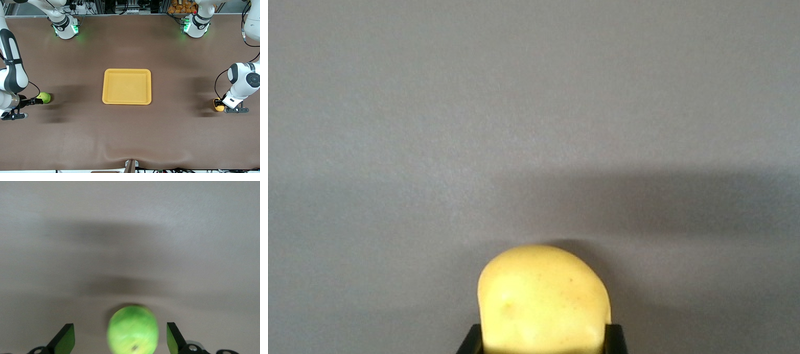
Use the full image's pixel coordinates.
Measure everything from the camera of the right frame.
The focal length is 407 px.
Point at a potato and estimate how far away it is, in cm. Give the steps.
Position in the image: (544, 316)
Endpoints: (483, 351), (603, 351)
Apparent size = 603 − 483 = 120 px
True size ≈ 4.2 cm
Distance from the camera = focal length × true size ÷ apparent size = 407 × 4.2 ÷ 120 = 14.2 cm
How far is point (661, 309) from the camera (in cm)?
17.7
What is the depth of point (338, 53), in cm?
18.1
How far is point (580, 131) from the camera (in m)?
0.176
